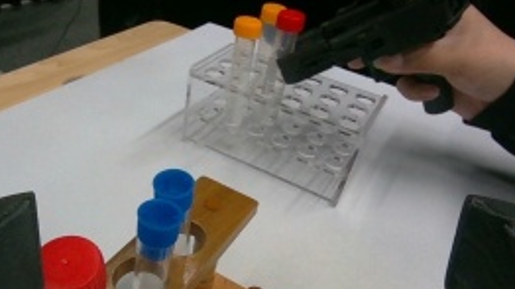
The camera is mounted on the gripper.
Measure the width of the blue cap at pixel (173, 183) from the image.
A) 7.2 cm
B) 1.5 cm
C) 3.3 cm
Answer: B)
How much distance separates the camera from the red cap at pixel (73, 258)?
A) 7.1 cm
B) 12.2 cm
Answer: B)
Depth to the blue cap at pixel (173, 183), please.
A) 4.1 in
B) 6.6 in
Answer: B)
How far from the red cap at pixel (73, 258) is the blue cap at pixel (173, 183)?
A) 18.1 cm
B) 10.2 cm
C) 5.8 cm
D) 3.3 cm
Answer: C)
